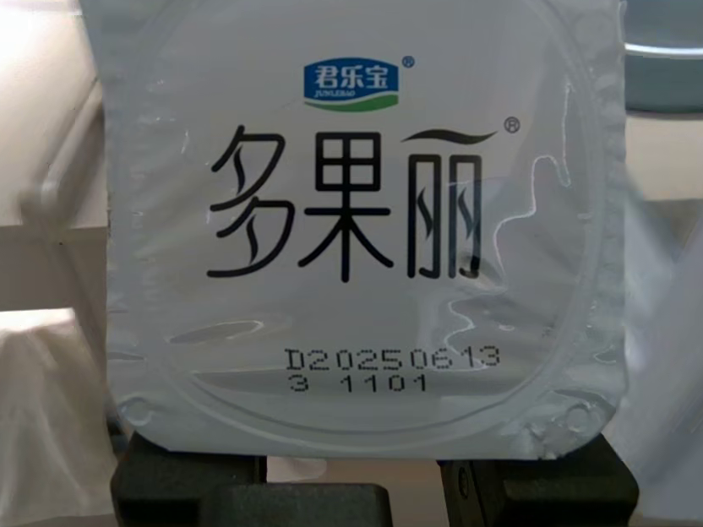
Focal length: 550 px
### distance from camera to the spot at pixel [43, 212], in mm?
383mm.

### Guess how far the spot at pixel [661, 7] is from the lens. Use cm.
75.8cm.

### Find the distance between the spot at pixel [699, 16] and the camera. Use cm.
73.6cm.

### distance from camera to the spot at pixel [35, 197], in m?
0.381m.

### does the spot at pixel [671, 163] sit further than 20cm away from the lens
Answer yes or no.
Yes.

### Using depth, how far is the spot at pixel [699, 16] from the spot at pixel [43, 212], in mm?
802mm.

